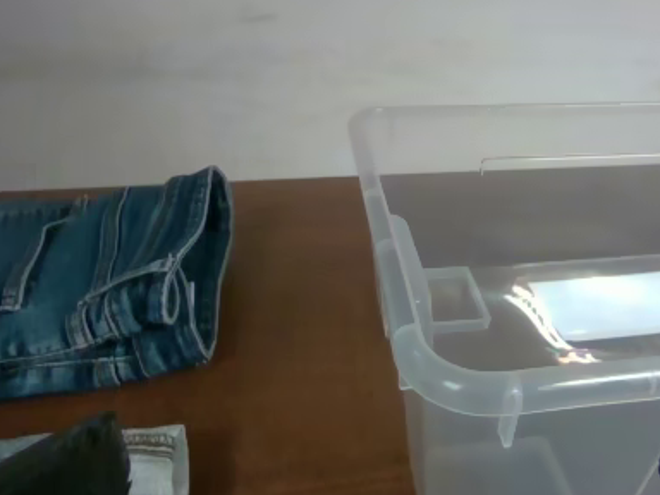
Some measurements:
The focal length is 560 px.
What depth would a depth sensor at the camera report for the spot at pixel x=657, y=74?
59.2 cm.
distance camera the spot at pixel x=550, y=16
56.0 cm.
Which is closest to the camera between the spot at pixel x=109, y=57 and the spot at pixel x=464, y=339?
The spot at pixel x=464, y=339.
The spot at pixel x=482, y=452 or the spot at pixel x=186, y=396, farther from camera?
The spot at pixel x=186, y=396.
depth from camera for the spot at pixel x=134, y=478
26.3 cm.
